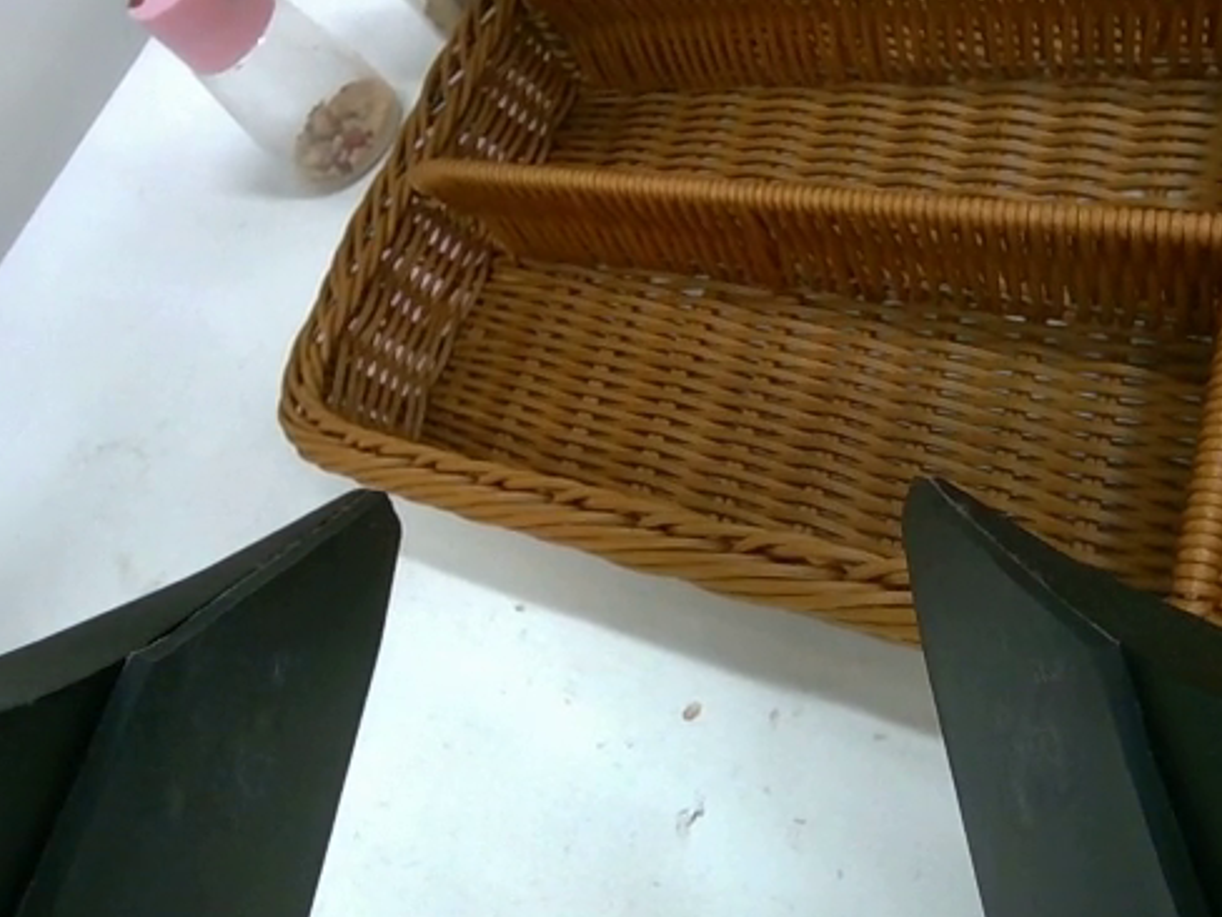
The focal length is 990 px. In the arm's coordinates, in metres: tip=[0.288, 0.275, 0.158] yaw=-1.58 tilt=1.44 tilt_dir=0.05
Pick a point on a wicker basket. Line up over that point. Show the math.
Wicker basket: at (867, 164)
Going straight down, the gripper lands at: (893, 703)
Gap right in the picture ≈ 0.017 m, ignoring height (the point only appears left of the landing spot because of the viewpoint)
Gap up in the picture ≈ 0.168 m
Picture right, in the arm's axes = (cos(yaw), sin(yaw)) = (cos(-1.58), sin(-1.58)) = (-0.009, -1.000)
Picture up, in the arm's axes = (-sin(yaw), cos(yaw)) = (1.000, -0.009)
Move = gap right * picture right + gap up * picture up = 0.017 * (-0.009, -1.000) + 0.168 * (1.000, -0.009) = (0.168, -0.019) m
New position = tip + move = (0.288, 0.275) + (0.168, -0.019) = (0.456, 0.256) m
Length of the move = sqrt(0.168^2 + (-0.019)^2) = 0.169 m
Lined up to begin with (within 0.02 m)? 0.169 >= 0.02, so no
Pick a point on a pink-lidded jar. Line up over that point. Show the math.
Pink-lidded jar: at (306, 96)
Going straight down, the gripper lands at: (893, 703)
Gap right in the picture ≈ -0.206 m
Gap up in the picture ≈ 0.266 m
Picture right, in the arm's axes = (cos(yaw), sin(yaw)) = (cos(-1.58), sin(-1.58)) = (-0.009, -1.000)
Picture up, in the arm's axes = (-sin(yaw), cos(yaw)) = (1.000, -0.009)
Move = gap right * picture right + gap up * picture up = -0.206 * (-0.009, -1.000) + 0.266 * (1.000, -0.009) = (0.268, 0.204) m
New position = tip + move = (0.288, 0.275) + (0.268, 0.204) = (0.556, 0.479) m
Length of the move = sqrt(0.268^2 + 0.204^2) = 0.337 m
Lined up to begin with (within 0.02 m)? 0.337 >= 0.02, so no
